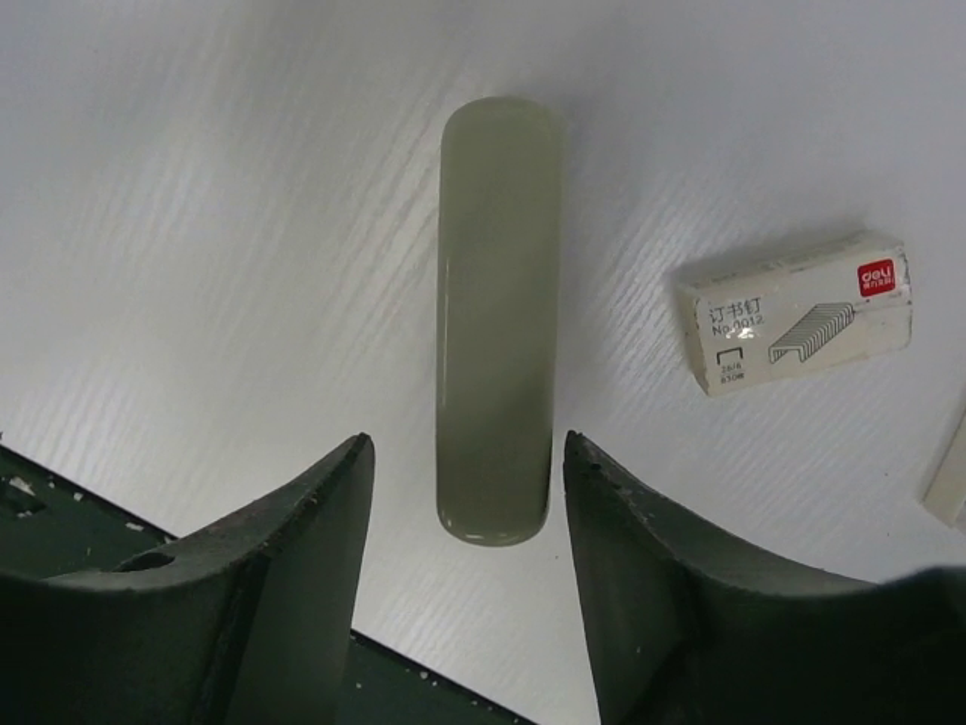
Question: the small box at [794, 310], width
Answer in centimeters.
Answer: I'd put it at 3.9cm.

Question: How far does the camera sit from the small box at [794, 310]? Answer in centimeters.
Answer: The small box at [794, 310] sits about 15.4cm away.

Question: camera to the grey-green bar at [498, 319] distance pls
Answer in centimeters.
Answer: 13.4cm.

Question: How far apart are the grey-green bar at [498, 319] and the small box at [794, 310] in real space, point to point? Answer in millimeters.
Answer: About 81mm, straight-line.

